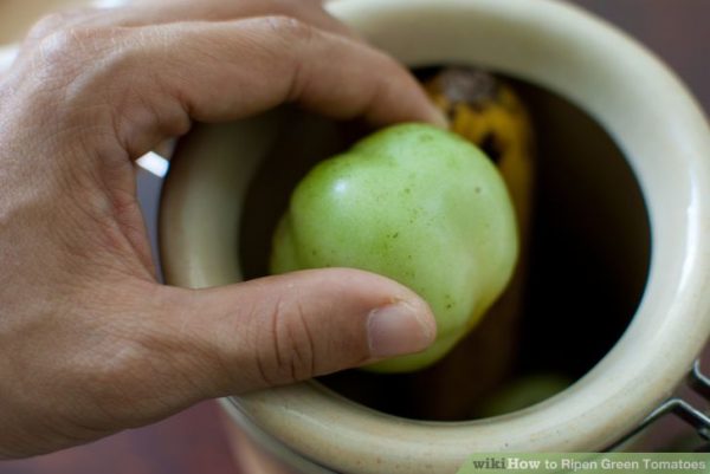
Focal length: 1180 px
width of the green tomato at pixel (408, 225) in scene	2.3 inches
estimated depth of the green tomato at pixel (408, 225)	11.4 inches
